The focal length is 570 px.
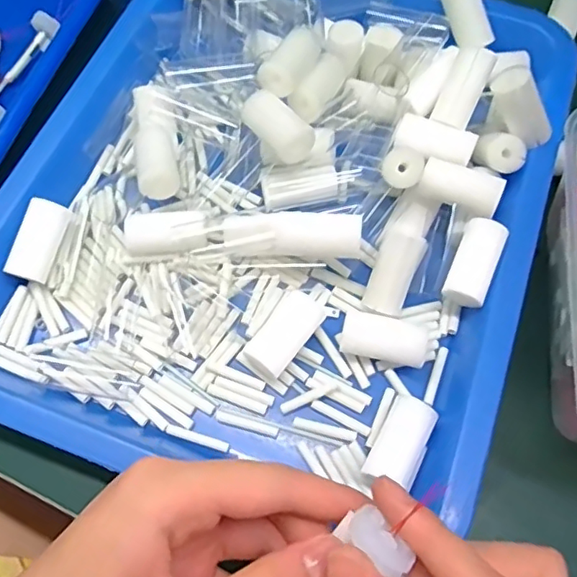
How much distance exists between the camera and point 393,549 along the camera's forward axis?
165mm

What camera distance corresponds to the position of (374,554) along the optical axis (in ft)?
0.54

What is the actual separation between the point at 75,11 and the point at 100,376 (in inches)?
9.29

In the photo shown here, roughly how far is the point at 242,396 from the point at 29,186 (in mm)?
154

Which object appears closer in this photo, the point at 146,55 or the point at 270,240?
the point at 270,240

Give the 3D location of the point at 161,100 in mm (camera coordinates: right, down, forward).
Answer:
(-69, -102, 309)

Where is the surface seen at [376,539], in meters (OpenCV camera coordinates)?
(0.025, 0.073, 0.165)

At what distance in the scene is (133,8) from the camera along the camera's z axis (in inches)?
13.65

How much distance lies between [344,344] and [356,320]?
0.042ft

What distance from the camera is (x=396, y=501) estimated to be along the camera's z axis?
0.560ft

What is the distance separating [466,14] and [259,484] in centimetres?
29.5

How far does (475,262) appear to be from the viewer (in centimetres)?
27.9

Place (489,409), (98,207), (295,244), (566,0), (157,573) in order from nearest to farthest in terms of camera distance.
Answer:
1. (157,573)
2. (489,409)
3. (295,244)
4. (98,207)
5. (566,0)

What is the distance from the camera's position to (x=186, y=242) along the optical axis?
0.29 m

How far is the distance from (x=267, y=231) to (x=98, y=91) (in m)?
0.13

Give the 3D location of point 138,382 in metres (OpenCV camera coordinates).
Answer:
(-0.073, 0.046, 0.277)

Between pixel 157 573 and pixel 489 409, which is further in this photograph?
pixel 489 409

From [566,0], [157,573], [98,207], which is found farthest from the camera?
[566,0]

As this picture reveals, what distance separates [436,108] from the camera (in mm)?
307

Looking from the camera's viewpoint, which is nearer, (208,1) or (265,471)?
(265,471)

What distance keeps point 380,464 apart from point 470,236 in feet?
0.39

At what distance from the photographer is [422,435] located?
253mm

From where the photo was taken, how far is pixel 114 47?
0.33 metres
